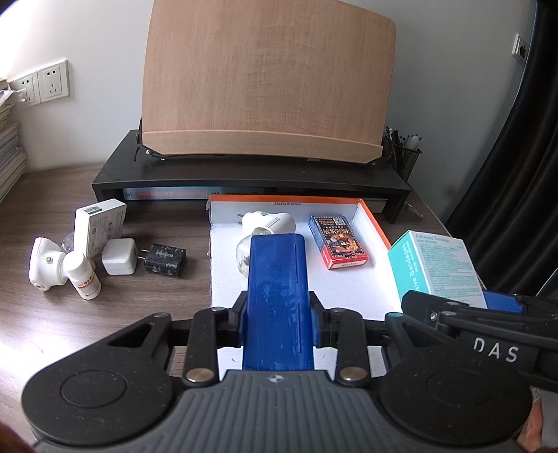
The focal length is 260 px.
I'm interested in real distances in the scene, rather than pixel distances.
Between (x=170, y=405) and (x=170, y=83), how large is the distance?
1.244ft

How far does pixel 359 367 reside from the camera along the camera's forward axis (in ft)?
0.207

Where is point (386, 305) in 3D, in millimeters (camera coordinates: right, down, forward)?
(139, 86, 305)

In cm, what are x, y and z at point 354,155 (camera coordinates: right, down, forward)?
(12.3, -13.3, 39.0)

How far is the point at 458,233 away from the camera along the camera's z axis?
723 mm

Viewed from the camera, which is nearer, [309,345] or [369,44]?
[309,345]

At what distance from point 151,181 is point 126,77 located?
0.269 metres

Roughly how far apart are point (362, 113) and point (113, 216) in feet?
1.293

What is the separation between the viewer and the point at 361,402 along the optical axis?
0.160 ft

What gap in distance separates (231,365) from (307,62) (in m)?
0.401

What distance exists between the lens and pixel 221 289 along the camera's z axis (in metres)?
0.291

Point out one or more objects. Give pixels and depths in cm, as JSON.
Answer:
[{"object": "white carton", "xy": [99, 227], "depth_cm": 25.5}, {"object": "tilted wooden board", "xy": [269, 80], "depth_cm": 32.4}, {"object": "blue case", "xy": [277, 296], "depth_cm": 12.2}, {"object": "tray", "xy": [352, 289], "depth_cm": 31.7}, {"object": "wood desk", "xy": [87, 314], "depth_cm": 23.3}, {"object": "red card pack", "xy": [337, 240], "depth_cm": 34.9}]

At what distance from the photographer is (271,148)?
0.363 m

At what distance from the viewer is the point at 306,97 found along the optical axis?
0.345 m

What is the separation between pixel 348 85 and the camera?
0.344 meters

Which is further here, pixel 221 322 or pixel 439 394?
pixel 221 322

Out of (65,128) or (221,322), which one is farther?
(65,128)

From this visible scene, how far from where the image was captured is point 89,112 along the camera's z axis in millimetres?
382
